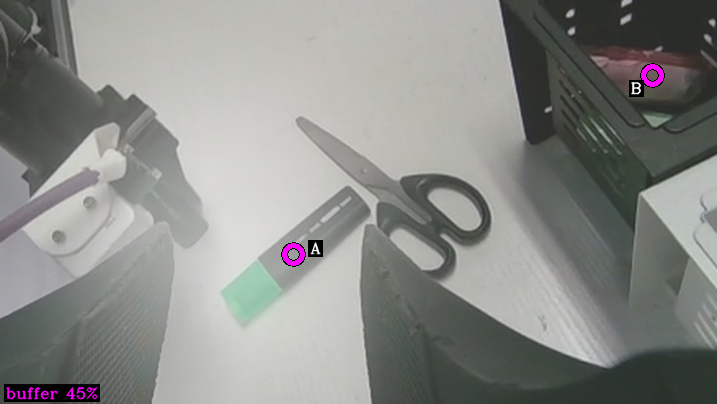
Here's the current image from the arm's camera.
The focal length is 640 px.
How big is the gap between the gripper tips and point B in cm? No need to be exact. Approx. 25 cm.
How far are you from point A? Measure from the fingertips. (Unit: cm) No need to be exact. Approx. 24 cm.
